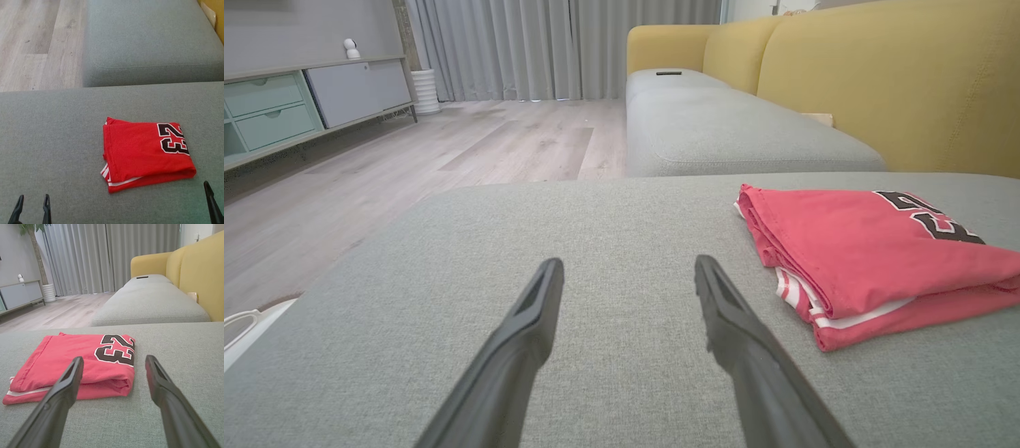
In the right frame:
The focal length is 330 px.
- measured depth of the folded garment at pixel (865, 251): 25.5 cm
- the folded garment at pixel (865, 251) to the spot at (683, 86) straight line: 148.9 cm
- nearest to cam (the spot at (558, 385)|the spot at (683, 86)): the spot at (558, 385)
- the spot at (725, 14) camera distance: 313.8 cm
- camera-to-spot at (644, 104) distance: 128.4 cm
